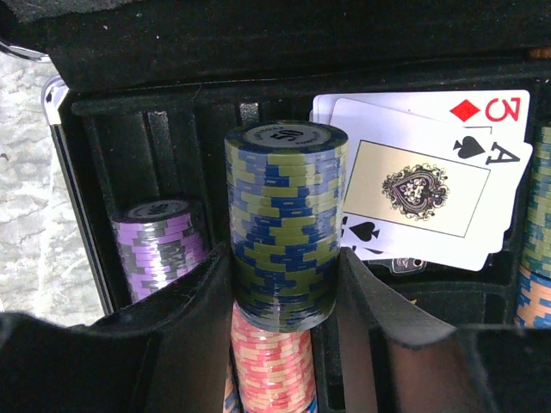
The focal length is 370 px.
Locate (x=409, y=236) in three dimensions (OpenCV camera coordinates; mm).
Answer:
(62, 14, 168)

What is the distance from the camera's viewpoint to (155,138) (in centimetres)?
18.2

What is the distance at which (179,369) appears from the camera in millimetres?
72

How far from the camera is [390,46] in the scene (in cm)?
13.4

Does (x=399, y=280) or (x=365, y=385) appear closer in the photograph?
(x=365, y=385)

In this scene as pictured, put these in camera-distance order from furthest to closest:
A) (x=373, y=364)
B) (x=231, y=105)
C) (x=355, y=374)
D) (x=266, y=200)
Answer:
(x=231, y=105), (x=266, y=200), (x=355, y=374), (x=373, y=364)

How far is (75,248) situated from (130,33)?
13.1cm

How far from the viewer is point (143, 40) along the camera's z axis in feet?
0.45

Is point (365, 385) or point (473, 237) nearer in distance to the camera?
point (365, 385)

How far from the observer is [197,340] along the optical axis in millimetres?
83

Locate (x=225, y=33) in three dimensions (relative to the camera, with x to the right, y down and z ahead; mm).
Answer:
(-17, -62, 135)

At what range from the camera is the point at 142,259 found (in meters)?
0.16

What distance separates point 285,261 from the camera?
115 mm

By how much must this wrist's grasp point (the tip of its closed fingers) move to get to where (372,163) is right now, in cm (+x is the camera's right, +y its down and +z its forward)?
(3.6, -3.7, 0.9)

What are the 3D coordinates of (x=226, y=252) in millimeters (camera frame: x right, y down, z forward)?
(-16, 16, 130)

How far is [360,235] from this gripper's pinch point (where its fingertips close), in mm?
39

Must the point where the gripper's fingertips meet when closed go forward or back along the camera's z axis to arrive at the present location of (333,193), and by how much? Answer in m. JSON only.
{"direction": "back", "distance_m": 0.036}

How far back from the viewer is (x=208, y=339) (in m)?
0.09

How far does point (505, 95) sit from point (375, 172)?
0.202ft

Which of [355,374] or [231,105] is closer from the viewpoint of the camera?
[355,374]

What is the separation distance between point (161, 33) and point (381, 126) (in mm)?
91

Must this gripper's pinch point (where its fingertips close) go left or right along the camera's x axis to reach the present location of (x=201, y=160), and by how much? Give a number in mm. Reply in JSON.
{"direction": "left", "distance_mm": 40}

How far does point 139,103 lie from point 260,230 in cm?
7.5

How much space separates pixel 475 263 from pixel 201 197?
13.5 cm

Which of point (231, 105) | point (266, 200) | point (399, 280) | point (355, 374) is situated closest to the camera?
point (355, 374)

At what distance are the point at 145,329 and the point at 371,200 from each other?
119 millimetres

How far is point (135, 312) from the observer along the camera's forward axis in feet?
0.27
